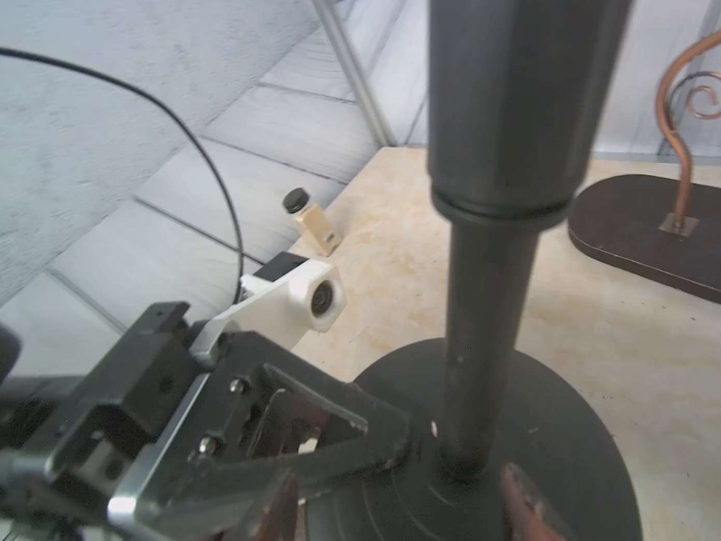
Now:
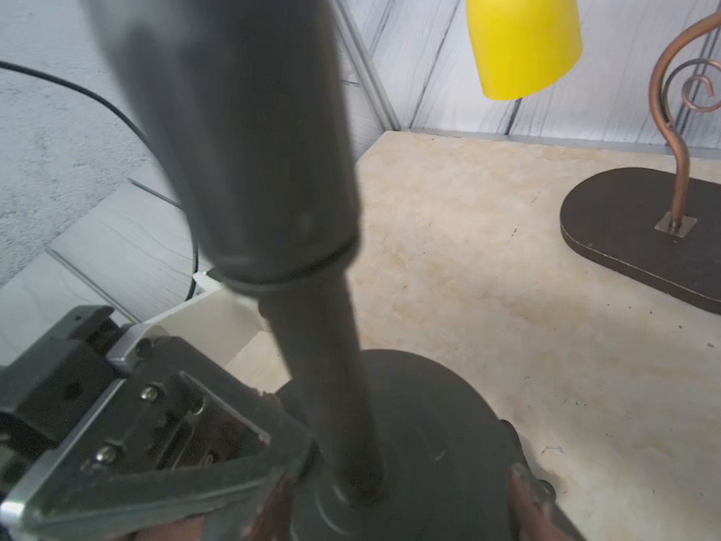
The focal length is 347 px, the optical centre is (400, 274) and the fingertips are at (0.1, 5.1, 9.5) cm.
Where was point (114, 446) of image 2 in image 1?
[214, 437]
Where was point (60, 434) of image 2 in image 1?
[157, 428]
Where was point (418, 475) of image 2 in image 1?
[513, 454]
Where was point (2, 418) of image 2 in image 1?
[105, 412]
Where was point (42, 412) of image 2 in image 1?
[143, 404]
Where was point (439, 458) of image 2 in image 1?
[533, 431]
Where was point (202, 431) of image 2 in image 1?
[270, 428]
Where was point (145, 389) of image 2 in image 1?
[233, 381]
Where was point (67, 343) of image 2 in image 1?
[158, 337]
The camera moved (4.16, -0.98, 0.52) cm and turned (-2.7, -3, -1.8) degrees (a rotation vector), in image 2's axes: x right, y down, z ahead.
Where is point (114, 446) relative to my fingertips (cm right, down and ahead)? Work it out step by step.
Match in image 1: (214, 437)
Lens distortion: small
With the camera's turn undone = (214, 437) rotated by (2.7, 3, 1.8) degrees = (236, 408)
Shift in x = 236 - 114 = 122 px
Pixels from centre = 236 - 400 = -164 px
Depth = (focal length * move right - pixels from centre * move ahead) / shift = (347 * 4.16 - (-164) * 0.52) / 122 = (1443.52 - (-85.28)) / 122 = 1528.8 / 122 = 12.5 cm
Right of the camera: about -10.3 cm
Down from the camera: about 5.7 cm
From the fingertips = (right, down, depth) - fingertips = (-10.3, 5.7, 12.5) - (0.1, 5.1, 9.5) = (-10.4, 0.6, 3.0) cm
Would closing now pinch that exact spot? no
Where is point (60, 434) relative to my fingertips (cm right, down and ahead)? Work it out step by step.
Match in image 1: (157, 428)
Lens distortion: small
With the camera's turn undone = (157, 428) rotated by (2.7, 3, 1.8) degrees = (183, 397)
Shift in x = 183 - 60 = 123 px
Pixels from centre = 183 - 400 = -217 px
Depth = (focal length * move right - pixels from centre * move ahead) / shift = (347 * 4.16 - (-217) * 0.52) / 123 = (1443.52 - (-112.84)) / 123 = 1556.36 / 123 = 12.7 cm
Right of the camera: about -12.5 cm
Down from the camera: about 5.4 cm
From the fingertips = (right, down, depth) - fingertips = (-12.5, 5.4, 12.7) - (0.1, 5.1, 9.5) = (-12.6, 0.3, 3.2) cm
Would closing now pinch that exact spot? no
